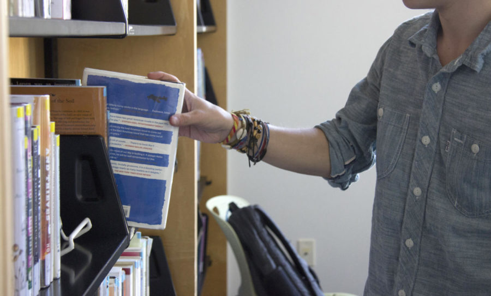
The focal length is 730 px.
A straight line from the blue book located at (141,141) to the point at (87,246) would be 16.5 cm long.
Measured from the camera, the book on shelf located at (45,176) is 80.7 cm away.
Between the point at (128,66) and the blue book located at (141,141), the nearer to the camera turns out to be the blue book located at (141,141).
